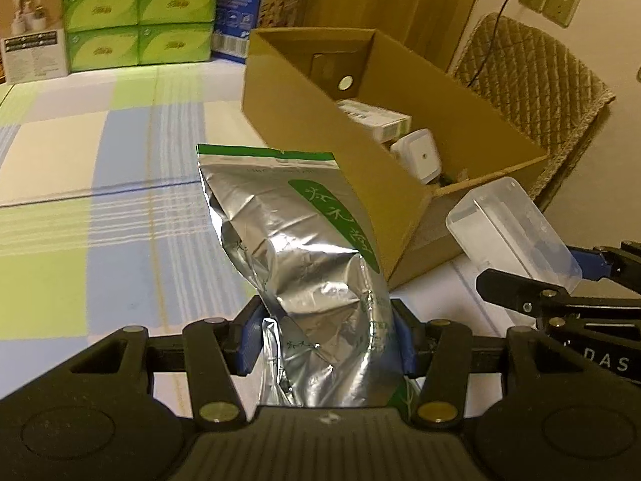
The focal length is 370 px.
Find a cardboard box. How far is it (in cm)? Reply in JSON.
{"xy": [316, 137], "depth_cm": 35.9}
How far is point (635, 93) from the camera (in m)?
0.560
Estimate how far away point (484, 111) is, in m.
0.415
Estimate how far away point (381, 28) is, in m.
0.849
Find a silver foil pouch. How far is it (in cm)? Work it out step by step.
Location: (306, 257)
Edge pixels: (252, 285), (375, 251)
Apparent size = √((375 − 252)² + (285 − 251)²) = 128 px
True size ≈ 4.8 cm
Distance from the camera = focal length × true size / apparent size = 370 × 4.8 / 128 = 13.9 cm
